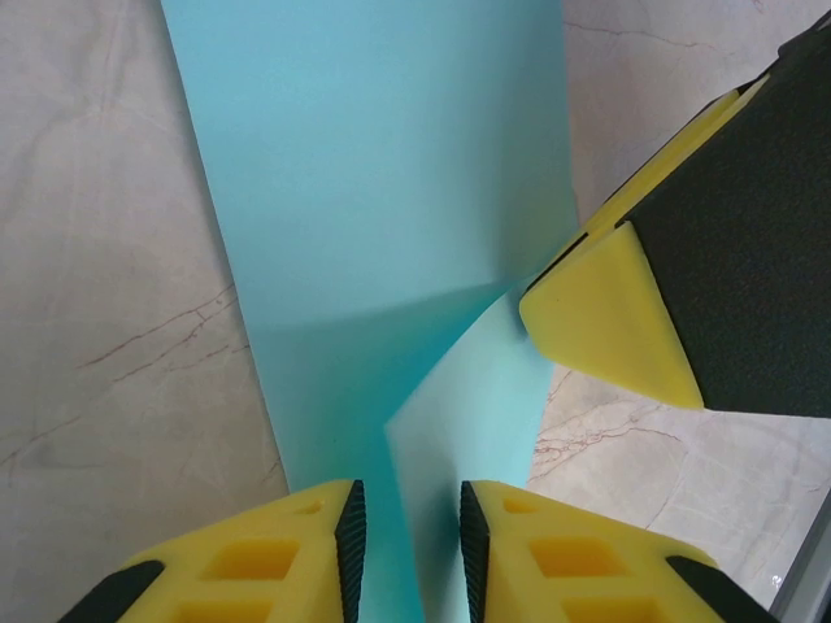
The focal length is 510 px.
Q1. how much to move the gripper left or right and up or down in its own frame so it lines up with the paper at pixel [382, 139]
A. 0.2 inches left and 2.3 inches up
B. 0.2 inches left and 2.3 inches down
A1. A

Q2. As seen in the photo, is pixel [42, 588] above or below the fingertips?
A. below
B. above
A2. A

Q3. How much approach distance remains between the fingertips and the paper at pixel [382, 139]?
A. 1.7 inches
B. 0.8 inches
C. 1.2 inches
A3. A

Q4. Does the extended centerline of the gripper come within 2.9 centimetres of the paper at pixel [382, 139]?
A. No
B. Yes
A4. A

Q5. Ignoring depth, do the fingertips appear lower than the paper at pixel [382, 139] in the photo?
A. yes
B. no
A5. A

